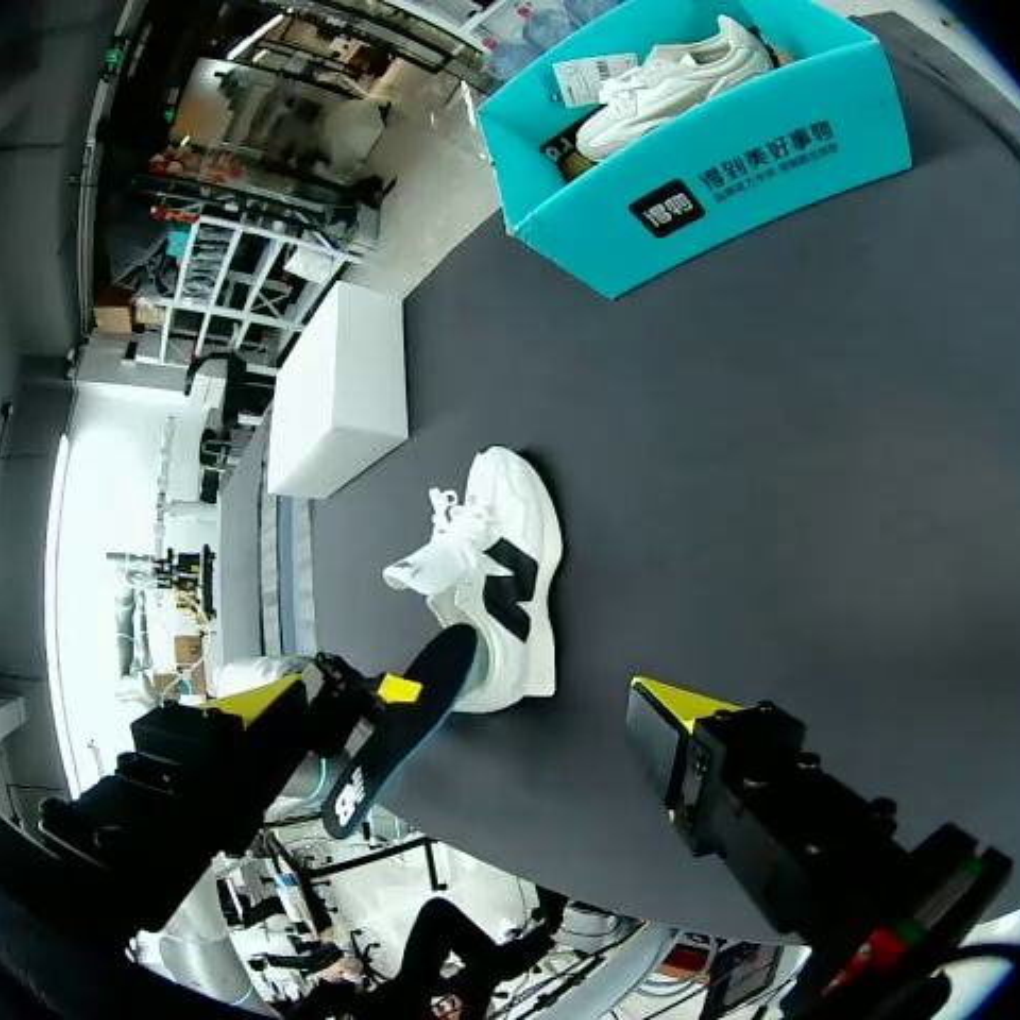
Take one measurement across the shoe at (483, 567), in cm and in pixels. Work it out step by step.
Real span ≈ 25.1 cm
Edges: (441, 491), (553, 694)
Span in the image = √((553 - 441)² + (694 - 491)²) = 232 px
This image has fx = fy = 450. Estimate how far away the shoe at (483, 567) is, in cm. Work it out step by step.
Distance = focal length × real span / span in the image = 450 × 25.1 / 232 = 48.7 cm
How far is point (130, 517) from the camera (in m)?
3.593
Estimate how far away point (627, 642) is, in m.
0.400
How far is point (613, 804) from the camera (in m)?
0.384
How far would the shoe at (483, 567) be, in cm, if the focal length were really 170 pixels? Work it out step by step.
Distance = focal length × real span / span in the image = 170 × 25.1 / 232 = 18.4 cm
